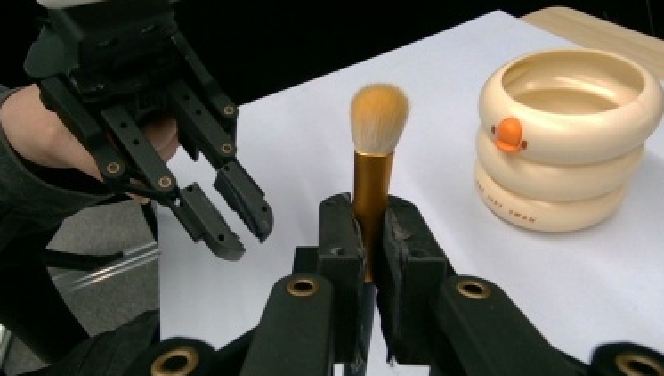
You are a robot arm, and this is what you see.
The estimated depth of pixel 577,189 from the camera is 24.4 centimetres.
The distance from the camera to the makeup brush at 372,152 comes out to 8.4 centimetres.
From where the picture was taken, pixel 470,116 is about 39.7 centimetres away.
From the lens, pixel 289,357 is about 5.3 centimetres away.
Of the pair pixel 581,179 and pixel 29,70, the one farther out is pixel 581,179.
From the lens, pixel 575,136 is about 22.1 centimetres away.
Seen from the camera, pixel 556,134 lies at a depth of 22.5 centimetres.
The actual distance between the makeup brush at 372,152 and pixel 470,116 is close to 34.7 centimetres.
